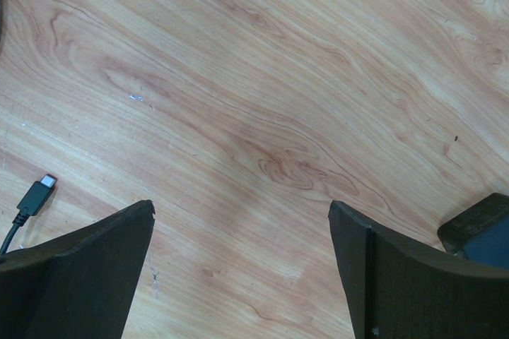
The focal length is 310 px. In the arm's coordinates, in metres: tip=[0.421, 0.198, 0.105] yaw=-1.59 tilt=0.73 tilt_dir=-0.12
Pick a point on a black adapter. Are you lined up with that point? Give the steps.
Black adapter: at (498, 234)
Going straight down, the gripper lands at: (235, 179)
Error right in the picture: about 0.191 m
Error up in the picture: about -0.038 m
Picture right, in the arm's axes = (cos(yaw), sin(yaw)) = (cos(-1.59), sin(-1.59)) = (-0.019, -1.000)
Picture up, in the arm's axes = (-sin(yaw), cos(yaw)) = (1.000, -0.019)
Move = error right * picture right + error up * picture up = 0.191 * (-0.019, -1.000) + (-0.038) * (1.000, -0.019) = (-0.042, -0.190) m
Goal = tip + move = (0.421, 0.198) + (-0.042, -0.190) = (0.379, 0.008) m
Distance to move = sqrt((-0.042)^2 + (-0.190)^2) = 0.195 m
Lined up (within 0.02 m)? 0.195 >= 0.02, so no
